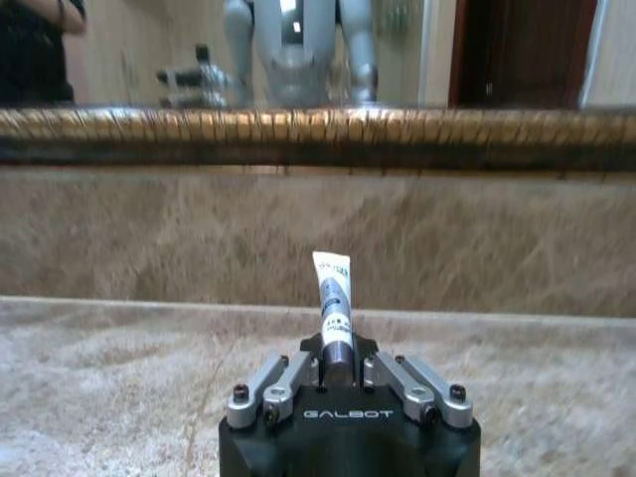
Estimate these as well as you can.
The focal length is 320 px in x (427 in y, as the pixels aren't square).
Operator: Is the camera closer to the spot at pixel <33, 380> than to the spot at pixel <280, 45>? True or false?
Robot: True.
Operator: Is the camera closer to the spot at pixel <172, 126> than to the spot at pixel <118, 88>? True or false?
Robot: True.
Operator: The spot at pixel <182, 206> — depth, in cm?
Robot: 37.9
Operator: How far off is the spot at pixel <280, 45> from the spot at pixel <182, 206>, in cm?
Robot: 83.1
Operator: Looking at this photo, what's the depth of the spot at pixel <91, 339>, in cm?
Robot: 35.1
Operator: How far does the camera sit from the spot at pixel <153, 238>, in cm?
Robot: 39.0
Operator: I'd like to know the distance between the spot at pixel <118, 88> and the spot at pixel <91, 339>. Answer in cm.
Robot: 214.6
